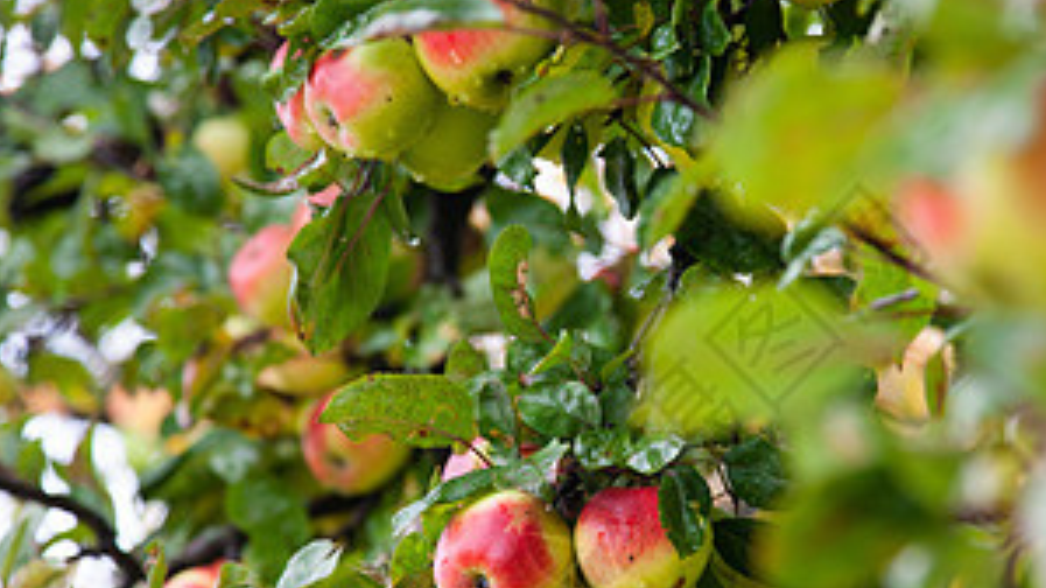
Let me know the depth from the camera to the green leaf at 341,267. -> Around 109.4 centimeters
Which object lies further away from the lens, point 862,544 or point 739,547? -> Point 739,547
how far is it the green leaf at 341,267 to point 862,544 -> Around 62.4 centimeters
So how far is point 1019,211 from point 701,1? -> Around 50.9 centimeters
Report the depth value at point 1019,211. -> Around 49.7 centimeters
